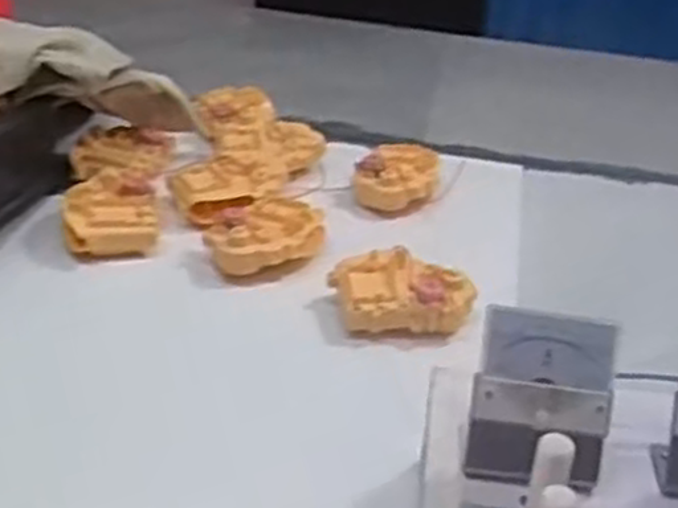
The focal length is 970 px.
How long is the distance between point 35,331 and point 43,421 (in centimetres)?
7.9

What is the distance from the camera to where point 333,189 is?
88.0 centimetres

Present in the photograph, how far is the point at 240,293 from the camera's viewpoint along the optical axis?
0.734 m

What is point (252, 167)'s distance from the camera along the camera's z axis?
2.772ft

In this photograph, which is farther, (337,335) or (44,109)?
(44,109)

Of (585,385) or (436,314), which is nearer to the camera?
(585,385)

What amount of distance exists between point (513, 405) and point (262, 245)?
328 millimetres

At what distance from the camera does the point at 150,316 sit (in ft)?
2.306

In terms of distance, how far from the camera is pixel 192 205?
2.608ft

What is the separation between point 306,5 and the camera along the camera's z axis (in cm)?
229.8

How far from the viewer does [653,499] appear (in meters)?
0.459

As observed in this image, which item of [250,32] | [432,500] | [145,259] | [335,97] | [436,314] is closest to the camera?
[432,500]

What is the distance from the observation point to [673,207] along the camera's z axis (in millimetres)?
967

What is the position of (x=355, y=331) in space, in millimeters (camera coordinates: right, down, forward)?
(12, 55, 683)

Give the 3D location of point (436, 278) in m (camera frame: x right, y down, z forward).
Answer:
(0.071, 0.018, 0.699)

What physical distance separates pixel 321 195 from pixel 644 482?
0.468m

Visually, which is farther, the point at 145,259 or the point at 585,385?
the point at 145,259

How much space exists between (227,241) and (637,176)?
0.466 metres

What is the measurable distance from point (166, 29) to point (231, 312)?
812 millimetres

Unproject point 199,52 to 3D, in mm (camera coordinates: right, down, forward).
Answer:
(-187, -272, 1336)

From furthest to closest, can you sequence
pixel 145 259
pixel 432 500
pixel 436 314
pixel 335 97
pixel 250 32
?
pixel 250 32
pixel 335 97
pixel 145 259
pixel 436 314
pixel 432 500

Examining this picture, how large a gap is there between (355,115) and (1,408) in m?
0.615

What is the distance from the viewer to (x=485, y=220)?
0.869 m
